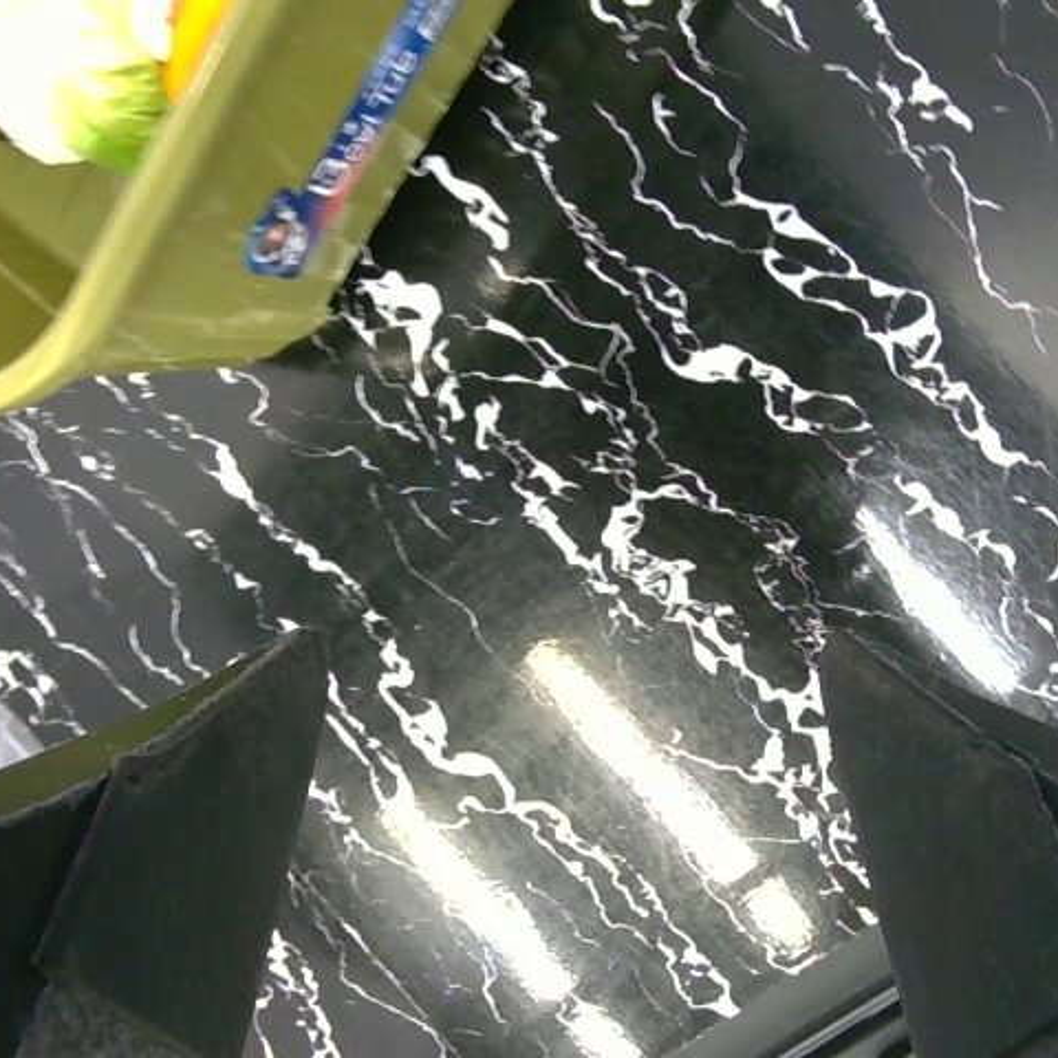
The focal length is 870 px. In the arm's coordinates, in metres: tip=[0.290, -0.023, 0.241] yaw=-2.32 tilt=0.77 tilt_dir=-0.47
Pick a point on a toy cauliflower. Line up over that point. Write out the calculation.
Toy cauliflower: pixel (76, 78)
Spot straight below the gripper: (716, 511)
Error right in the image ≈ -0.229 m
Error up in the image ≈ 0.167 m
Image right, in the arm's axes = (cos(yaw), sin(yaw)) = (cos(-2.32), sin(-2.32)) = (-0.681, -0.732)
Image up, in the arm's axes = (-sin(yaw), cos(yaw)) = (0.732, -0.681)
Move = error right · image right + error up · image up = -0.229 · (-0.681, -0.732) + 0.167 · (0.732, -0.681) = (0.278, 0.054) m
New position = tip + move = (0.290, -0.023) + (0.278, 0.054) = (0.568, 0.031) m
Distance to move = √(0.278² + 0.054²) = 0.283 m
Lined up to begin with (within 0.02 m)? 0.283 ≥ 0.02, so no
